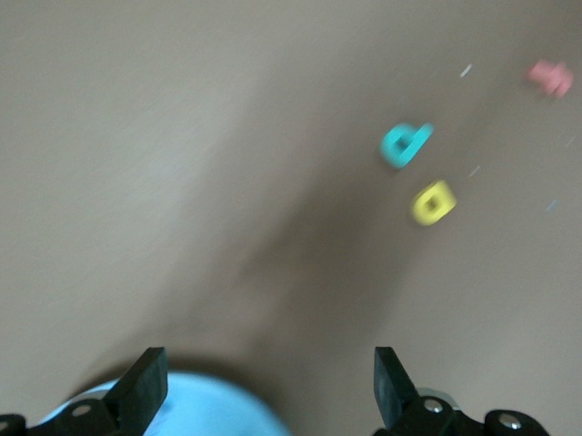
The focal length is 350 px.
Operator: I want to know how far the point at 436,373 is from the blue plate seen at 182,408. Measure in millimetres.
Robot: About 201 mm
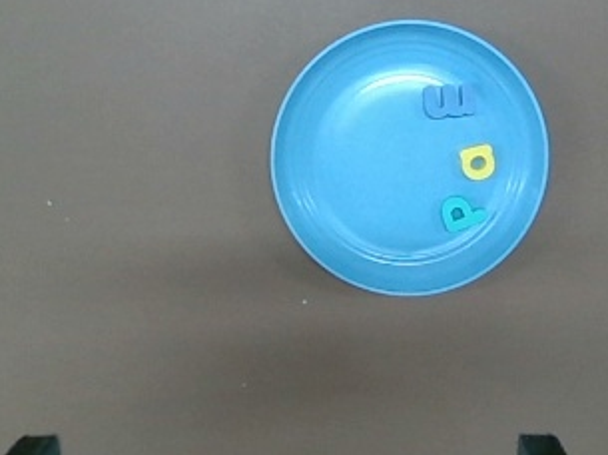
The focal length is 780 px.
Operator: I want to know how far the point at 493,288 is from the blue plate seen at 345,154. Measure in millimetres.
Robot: About 152 mm
